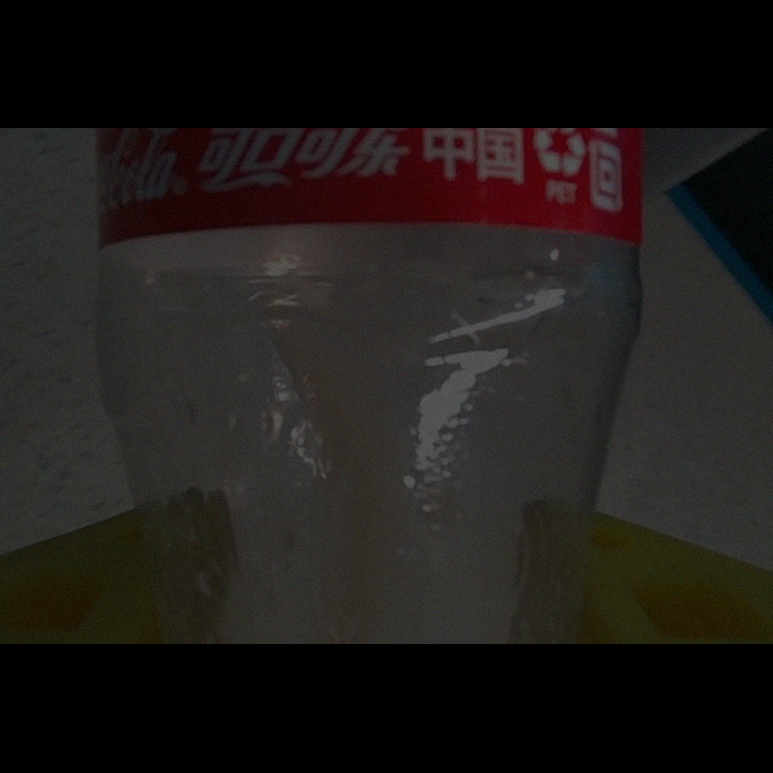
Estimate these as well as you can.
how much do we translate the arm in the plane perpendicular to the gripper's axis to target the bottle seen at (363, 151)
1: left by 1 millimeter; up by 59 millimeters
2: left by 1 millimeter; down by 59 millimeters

1

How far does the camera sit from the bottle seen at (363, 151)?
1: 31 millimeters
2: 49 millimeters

2

